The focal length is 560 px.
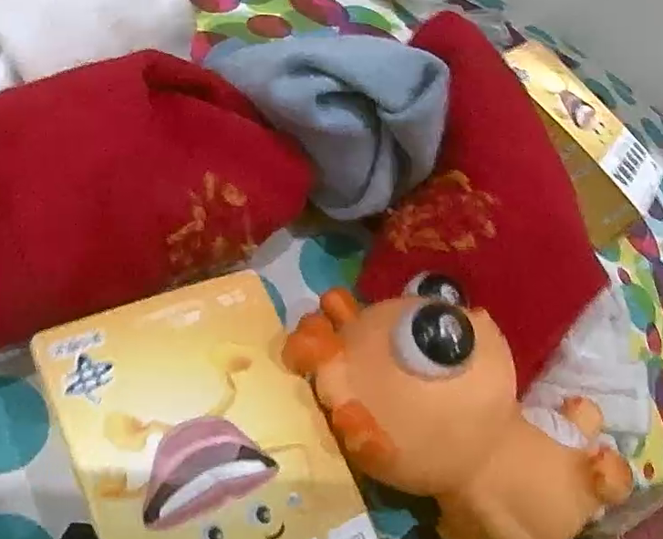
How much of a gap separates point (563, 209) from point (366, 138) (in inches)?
2.12

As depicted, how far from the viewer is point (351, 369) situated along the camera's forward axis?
108 millimetres

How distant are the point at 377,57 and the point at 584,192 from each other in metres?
0.127

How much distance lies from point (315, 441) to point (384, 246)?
0.061 metres

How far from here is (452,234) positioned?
0.137m

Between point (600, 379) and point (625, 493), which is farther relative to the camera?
point (600, 379)

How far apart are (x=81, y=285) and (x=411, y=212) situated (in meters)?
0.084

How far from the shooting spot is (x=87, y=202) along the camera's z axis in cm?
9.8

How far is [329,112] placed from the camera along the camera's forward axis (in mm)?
125

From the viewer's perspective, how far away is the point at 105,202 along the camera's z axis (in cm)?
10.0

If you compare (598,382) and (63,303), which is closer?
(63,303)

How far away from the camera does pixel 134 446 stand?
0.093m

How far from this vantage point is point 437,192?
142 mm

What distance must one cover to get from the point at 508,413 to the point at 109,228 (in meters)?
0.090

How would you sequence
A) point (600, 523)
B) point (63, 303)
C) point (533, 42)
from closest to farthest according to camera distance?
1. point (63, 303)
2. point (600, 523)
3. point (533, 42)

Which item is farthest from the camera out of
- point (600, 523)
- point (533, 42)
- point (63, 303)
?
point (533, 42)

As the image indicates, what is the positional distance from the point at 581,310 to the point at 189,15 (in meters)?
0.127

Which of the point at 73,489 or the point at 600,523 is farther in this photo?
the point at 600,523

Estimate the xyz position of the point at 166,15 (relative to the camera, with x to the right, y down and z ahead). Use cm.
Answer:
(-4.1, -7.0, 13.5)

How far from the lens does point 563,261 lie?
5.22 inches

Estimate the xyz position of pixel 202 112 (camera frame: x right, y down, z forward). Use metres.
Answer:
(-0.028, -0.036, 0.120)

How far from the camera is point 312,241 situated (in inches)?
6.51

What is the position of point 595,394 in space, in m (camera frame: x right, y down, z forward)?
(0.073, 0.031, 0.139)
